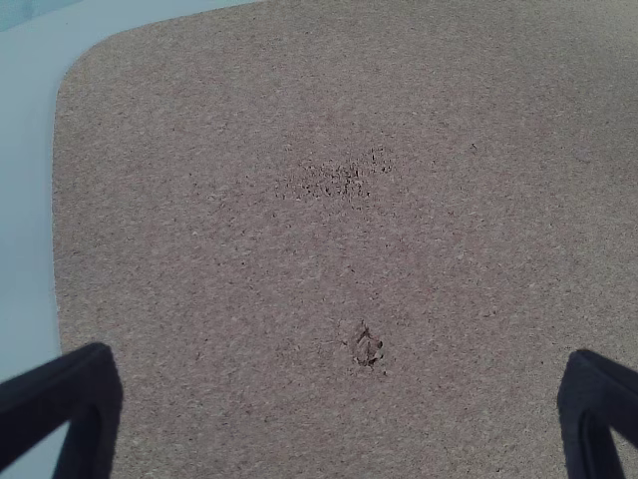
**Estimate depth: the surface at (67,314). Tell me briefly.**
I'd say 19.8 centimeters.

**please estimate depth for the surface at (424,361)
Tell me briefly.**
Looks like 20.1 centimeters.

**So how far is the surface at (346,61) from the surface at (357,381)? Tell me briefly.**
15.0 centimeters or so.

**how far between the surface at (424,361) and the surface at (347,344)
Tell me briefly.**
Approximately 3.0 centimeters.

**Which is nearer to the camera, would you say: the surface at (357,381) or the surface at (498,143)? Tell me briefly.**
The surface at (357,381), it seems.

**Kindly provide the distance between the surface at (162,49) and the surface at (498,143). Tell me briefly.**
My estimate is 17.2 centimeters.

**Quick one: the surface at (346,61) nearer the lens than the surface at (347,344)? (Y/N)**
N.

